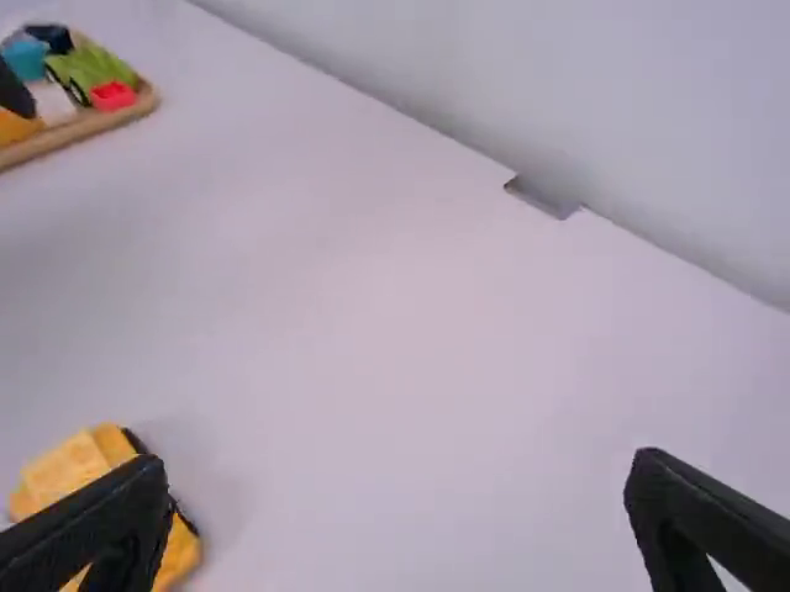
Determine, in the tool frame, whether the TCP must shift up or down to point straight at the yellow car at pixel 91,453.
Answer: Shift down.
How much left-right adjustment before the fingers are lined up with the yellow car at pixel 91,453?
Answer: Probably 152 mm left.
